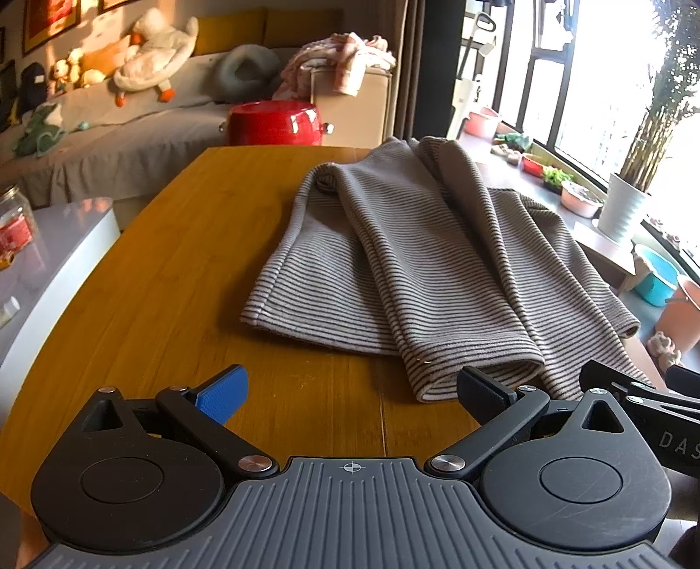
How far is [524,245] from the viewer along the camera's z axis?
0.968ft

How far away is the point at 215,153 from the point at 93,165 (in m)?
0.906

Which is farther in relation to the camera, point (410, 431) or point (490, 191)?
point (490, 191)

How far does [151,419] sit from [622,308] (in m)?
0.357

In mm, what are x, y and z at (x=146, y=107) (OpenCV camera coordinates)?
(-1076, -951, 1285)

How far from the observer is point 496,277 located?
0.802 ft

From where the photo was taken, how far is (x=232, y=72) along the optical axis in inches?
47.48

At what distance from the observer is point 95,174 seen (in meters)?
0.937

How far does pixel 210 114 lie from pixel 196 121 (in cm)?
10.3

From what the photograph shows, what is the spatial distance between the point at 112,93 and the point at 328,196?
72.81 inches

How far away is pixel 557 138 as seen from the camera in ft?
7.708

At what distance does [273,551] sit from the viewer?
37 mm

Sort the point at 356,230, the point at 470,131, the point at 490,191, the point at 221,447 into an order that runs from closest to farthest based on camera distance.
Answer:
1. the point at 221,447
2. the point at 356,230
3. the point at 490,191
4. the point at 470,131

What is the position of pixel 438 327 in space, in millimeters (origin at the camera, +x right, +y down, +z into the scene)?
(57, 25, 206)

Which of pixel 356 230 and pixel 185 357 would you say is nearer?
pixel 185 357

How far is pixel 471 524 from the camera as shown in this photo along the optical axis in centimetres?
4.2

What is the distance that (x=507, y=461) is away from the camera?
0.188 ft
